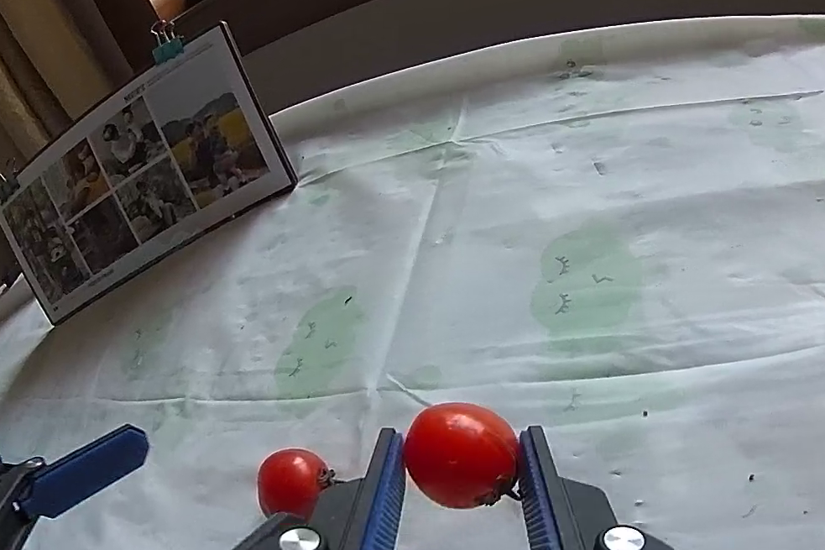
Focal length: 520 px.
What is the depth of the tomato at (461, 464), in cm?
12.5
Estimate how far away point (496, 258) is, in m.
0.24
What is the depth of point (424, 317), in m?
0.23
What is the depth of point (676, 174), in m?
0.24
